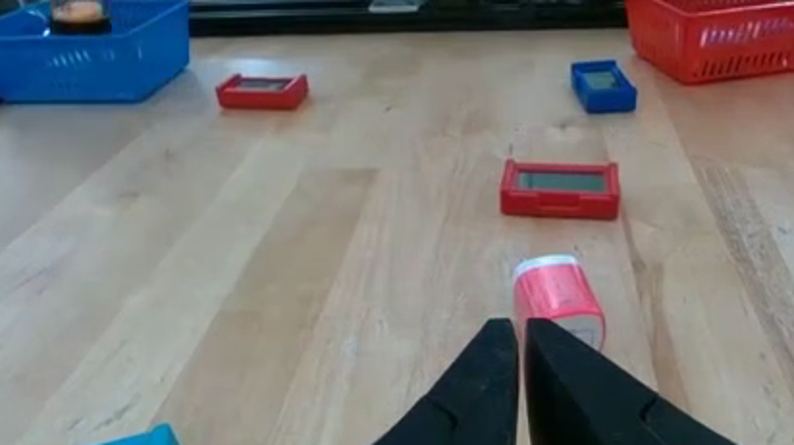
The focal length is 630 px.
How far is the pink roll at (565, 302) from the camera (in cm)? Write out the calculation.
Real size ≈ 3.3 cm
Edges: (513, 302), (598, 302)
Size in pixels = 598 − 513 = 85 px
Distance from the camera = focal length × real size ÷ size in pixels = 630 × 3.3 ÷ 85 = 24.5 cm
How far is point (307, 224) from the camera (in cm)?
33.8
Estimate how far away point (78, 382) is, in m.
0.249
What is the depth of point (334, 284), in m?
0.294
